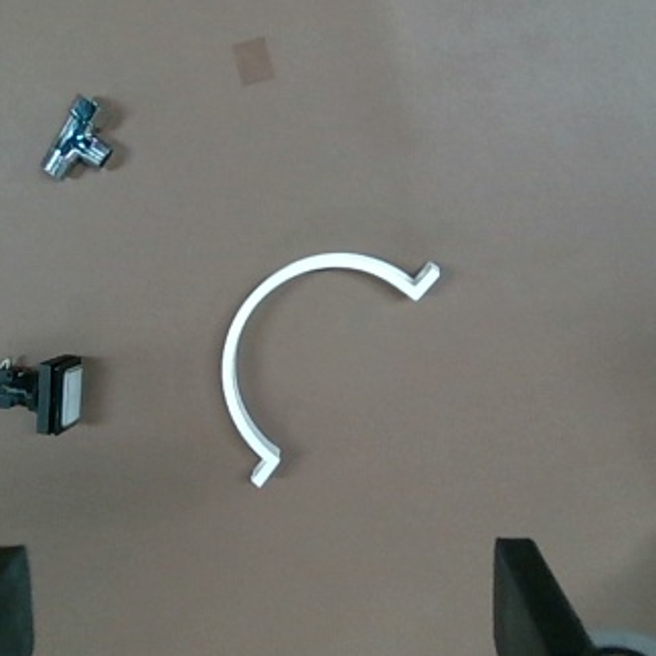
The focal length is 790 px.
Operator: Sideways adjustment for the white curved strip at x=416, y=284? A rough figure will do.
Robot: Right 8 cm.
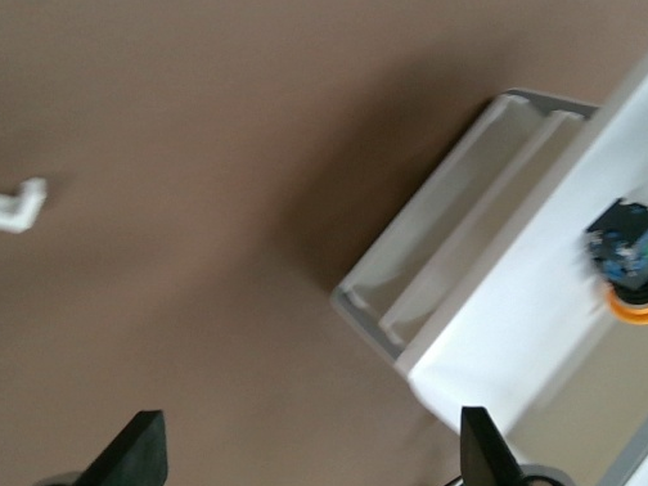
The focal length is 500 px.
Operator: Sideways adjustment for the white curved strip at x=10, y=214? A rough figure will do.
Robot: Left 19 cm.
